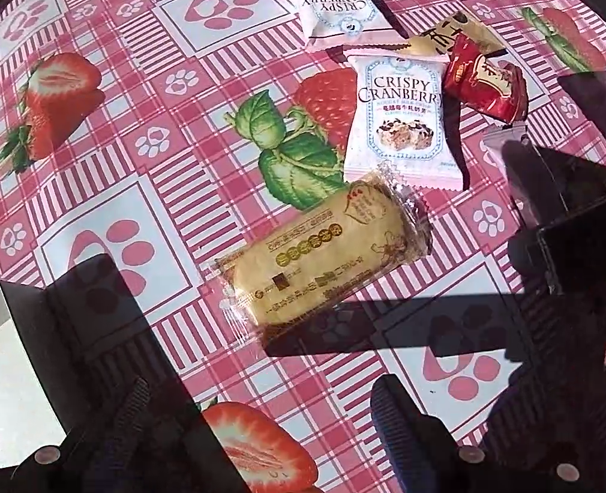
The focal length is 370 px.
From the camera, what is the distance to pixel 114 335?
0.151m

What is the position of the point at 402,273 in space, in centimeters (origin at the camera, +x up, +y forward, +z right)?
(-1.2, 16.5, 4.6)

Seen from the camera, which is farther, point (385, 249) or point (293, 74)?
point (293, 74)

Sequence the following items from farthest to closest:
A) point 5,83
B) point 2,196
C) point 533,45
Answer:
point 533,45
point 5,83
point 2,196

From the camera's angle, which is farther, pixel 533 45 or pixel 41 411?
pixel 533 45

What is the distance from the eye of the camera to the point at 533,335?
0.162m

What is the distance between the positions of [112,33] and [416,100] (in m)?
0.194

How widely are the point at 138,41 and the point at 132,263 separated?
14.4 centimetres

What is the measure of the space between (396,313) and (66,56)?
0.254 m

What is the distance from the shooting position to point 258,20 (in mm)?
196

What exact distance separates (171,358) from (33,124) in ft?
0.547

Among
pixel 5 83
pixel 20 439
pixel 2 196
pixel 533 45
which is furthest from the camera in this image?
pixel 533 45

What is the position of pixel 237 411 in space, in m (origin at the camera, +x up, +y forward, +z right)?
(-0.072, 0.147, -0.027)

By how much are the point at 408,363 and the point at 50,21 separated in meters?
0.330

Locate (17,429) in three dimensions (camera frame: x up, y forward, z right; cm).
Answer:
(-9.3, 13.2, -14.8)

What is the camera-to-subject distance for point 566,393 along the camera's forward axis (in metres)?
0.156

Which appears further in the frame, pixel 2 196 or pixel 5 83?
pixel 5 83

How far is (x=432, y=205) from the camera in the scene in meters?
0.174

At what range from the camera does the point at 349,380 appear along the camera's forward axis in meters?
0.154

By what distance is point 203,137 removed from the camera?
175mm

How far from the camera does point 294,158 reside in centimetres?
17.5

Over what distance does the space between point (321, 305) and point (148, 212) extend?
0.092 meters

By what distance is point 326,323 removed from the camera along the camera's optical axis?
0.520ft
